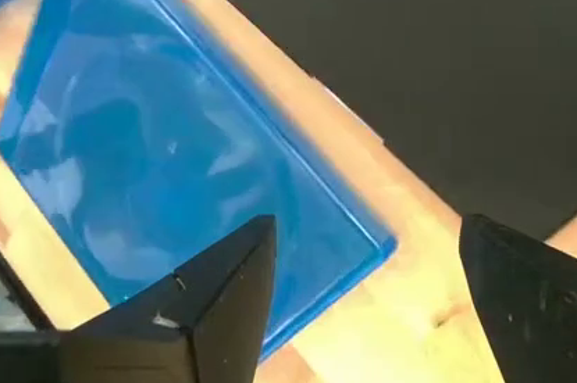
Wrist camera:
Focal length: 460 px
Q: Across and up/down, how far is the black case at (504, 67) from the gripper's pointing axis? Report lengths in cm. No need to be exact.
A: 3 centimeters right and 4 centimeters up
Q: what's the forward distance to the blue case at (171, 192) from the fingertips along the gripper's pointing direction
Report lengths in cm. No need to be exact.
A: 8 centimeters
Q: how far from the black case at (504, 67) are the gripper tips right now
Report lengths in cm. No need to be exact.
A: 6 centimeters
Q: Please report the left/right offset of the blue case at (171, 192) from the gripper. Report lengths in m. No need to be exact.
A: 0.08 meters left
